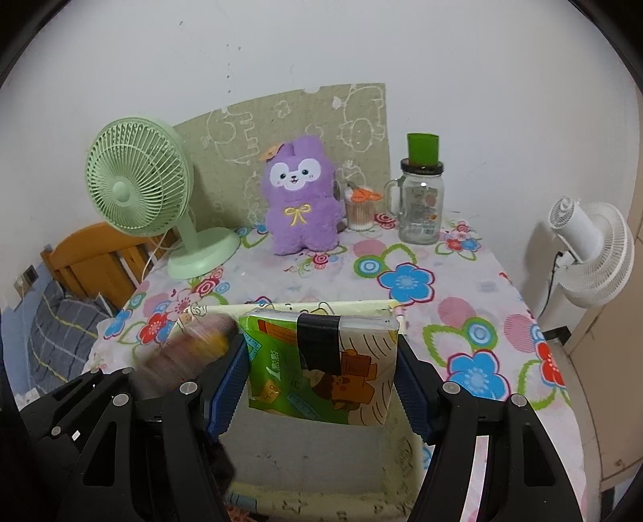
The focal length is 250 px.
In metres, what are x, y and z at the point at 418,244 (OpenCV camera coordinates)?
(0.171, -0.053, 0.402)

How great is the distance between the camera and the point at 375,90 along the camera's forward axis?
0.363 meters

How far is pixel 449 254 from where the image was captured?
0.370 meters

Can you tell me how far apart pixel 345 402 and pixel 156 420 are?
7.8 centimetres

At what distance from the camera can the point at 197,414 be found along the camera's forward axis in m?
0.064

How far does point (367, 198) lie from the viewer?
39.0cm

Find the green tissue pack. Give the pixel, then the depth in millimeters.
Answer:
[321, 366], 99 millimeters

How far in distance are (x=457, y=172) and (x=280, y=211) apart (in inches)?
15.18

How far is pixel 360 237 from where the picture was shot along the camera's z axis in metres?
0.446

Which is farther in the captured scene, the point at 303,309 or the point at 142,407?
the point at 303,309

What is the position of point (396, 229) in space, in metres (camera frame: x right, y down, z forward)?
(0.145, -0.086, 0.449)

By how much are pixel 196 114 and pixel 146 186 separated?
0.242 m

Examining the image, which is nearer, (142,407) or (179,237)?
(142,407)

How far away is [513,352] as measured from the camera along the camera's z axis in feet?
0.699

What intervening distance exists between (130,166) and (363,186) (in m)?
0.432

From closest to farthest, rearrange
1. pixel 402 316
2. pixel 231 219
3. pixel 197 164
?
pixel 402 316
pixel 197 164
pixel 231 219

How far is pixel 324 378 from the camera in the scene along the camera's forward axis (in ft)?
0.328

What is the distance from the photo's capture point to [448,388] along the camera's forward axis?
70 millimetres

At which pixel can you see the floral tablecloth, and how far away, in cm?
(474, 321), 26.1 cm
